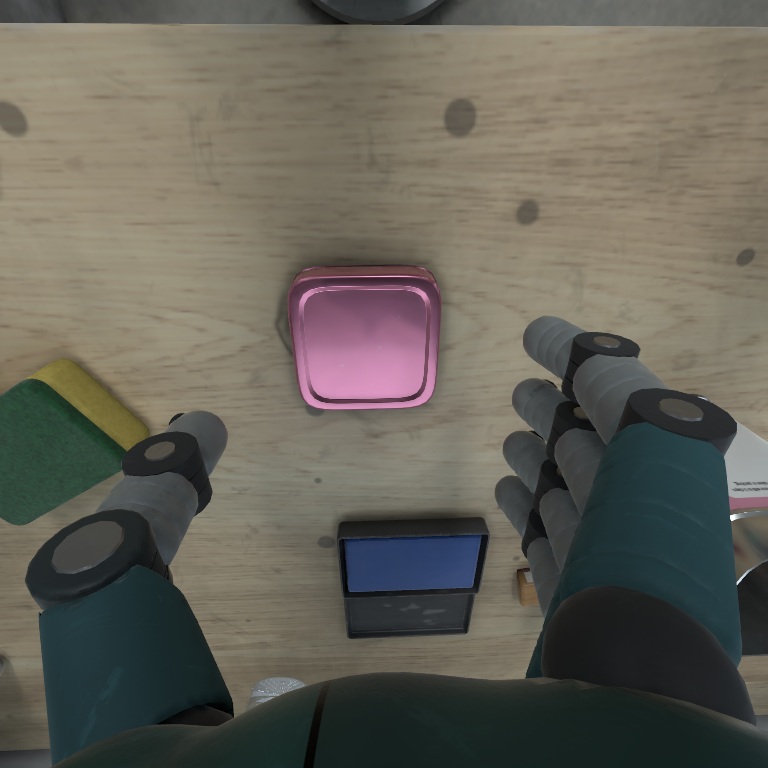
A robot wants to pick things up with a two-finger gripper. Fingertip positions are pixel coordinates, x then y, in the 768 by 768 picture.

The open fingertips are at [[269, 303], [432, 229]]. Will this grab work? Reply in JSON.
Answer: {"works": false, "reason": "slips"}

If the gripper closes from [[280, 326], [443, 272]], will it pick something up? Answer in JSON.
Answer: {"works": true}

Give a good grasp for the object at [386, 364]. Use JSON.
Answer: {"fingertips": [[282, 337], [447, 335]]}

